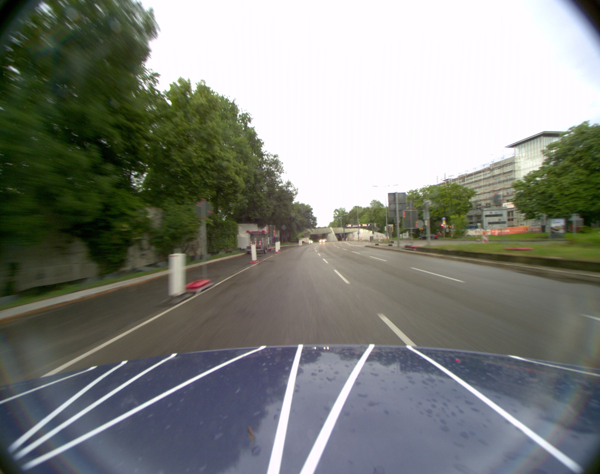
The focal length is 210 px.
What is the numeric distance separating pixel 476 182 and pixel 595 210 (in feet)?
135

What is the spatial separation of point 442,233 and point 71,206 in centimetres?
7063

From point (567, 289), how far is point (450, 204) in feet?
170

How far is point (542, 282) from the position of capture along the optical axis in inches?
292

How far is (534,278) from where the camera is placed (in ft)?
25.2

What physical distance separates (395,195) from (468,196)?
135 feet

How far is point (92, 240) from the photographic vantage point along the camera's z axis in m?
10.6

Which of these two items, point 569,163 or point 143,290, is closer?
point 143,290

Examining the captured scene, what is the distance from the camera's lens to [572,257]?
28.9 feet

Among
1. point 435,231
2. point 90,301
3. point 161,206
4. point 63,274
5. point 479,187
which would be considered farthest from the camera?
point 479,187

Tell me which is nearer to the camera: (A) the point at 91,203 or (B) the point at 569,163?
(A) the point at 91,203

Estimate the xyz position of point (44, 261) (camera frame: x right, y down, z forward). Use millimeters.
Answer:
(-11366, 962, 9321)

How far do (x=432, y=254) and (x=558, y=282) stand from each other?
782cm

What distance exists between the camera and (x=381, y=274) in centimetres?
954

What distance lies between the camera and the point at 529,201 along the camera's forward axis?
3386 cm

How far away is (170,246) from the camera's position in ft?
41.9

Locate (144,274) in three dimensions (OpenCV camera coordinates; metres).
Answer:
(-7.92, 1.76, 10.64)

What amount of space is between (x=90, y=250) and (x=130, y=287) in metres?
4.81

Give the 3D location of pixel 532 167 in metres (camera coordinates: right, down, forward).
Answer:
(55.60, -17.34, 50.74)

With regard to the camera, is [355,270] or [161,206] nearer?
[355,270]

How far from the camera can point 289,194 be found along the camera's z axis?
128ft

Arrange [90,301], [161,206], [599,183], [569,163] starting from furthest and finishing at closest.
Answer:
[569,163] → [599,183] → [161,206] → [90,301]

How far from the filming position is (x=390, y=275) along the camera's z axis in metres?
9.44
